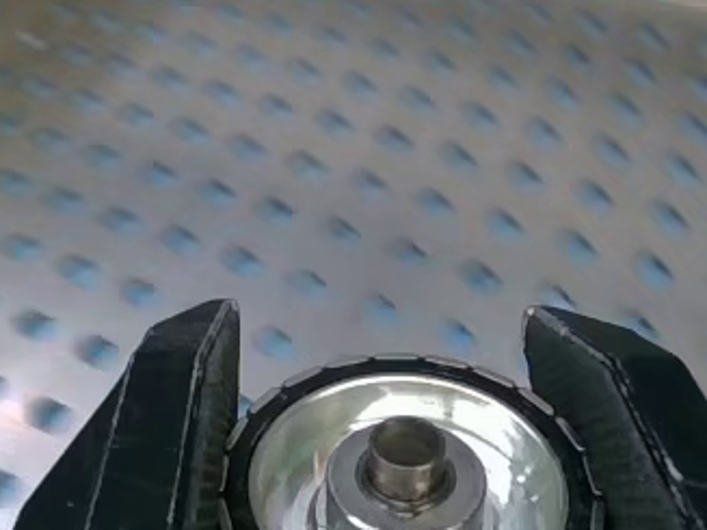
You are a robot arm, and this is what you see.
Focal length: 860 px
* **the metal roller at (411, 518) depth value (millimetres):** 74
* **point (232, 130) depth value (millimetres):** 205
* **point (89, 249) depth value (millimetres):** 182
